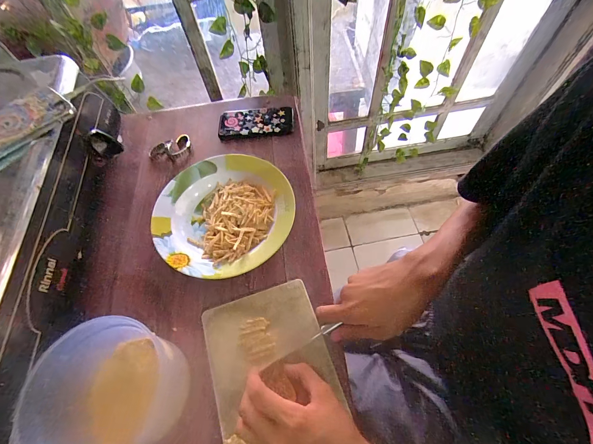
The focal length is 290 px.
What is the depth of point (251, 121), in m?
0.572
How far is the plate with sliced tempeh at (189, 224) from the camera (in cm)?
46.8
